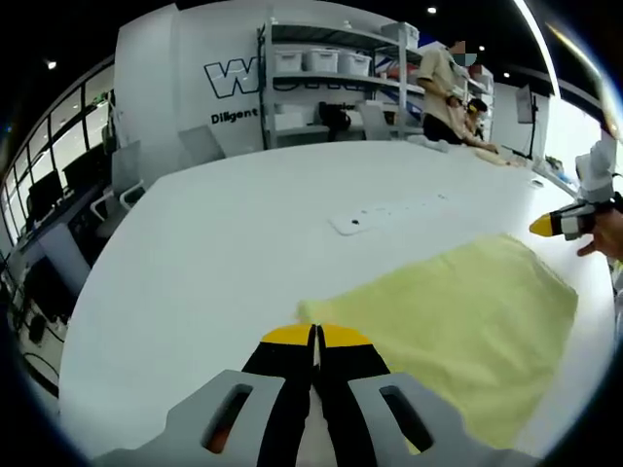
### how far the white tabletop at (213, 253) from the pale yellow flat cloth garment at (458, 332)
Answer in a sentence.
The distance from the white tabletop at (213, 253) to the pale yellow flat cloth garment at (458, 332) is 288 mm.

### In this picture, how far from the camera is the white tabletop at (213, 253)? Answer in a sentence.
The distance from the camera to the white tabletop at (213, 253) is 246 mm.

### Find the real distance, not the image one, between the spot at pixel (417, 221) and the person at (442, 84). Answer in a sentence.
In the real scene, the spot at pixel (417, 221) and the person at (442, 84) are separated by 1316 mm, point to point.

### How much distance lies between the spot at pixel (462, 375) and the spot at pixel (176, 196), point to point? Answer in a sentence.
A string stretched from the spot at pixel (462, 375) to the spot at pixel (176, 196) would measure 607 mm.

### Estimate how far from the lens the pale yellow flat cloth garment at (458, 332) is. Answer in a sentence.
The pale yellow flat cloth garment at (458, 332) has a depth from the camera of 133 mm.

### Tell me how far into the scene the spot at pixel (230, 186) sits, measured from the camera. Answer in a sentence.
In this image, the depth of the spot at pixel (230, 186) is roughly 442 mm.

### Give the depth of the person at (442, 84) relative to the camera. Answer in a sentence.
Measured from the camera, the person at (442, 84) is 898 mm away.

